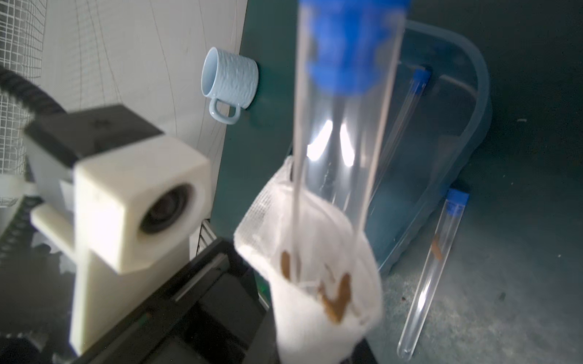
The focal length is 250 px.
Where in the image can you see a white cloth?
(312, 297)

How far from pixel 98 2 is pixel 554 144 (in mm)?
681

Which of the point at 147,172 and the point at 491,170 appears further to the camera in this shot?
the point at 491,170

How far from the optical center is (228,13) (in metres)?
0.574

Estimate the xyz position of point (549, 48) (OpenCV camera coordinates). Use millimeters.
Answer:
(193, -93, 167)

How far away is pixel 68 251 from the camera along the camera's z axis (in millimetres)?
87

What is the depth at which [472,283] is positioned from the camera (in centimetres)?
19.8

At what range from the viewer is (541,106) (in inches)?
6.69

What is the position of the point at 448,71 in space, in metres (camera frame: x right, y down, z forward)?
(0.144, -0.095, 0.212)

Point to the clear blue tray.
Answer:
(477, 80)

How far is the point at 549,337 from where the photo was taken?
0.531 feet

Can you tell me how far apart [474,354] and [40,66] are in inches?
27.57

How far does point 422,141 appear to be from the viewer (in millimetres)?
236

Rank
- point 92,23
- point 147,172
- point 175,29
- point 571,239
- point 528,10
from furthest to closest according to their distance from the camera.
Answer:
point 175,29 → point 92,23 → point 528,10 → point 571,239 → point 147,172

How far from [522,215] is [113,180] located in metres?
0.248

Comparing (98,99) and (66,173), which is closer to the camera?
(66,173)

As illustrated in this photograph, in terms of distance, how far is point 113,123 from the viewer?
84 millimetres

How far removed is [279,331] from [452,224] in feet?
0.671

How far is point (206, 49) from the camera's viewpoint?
1.873ft

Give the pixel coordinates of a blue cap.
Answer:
[346, 51]
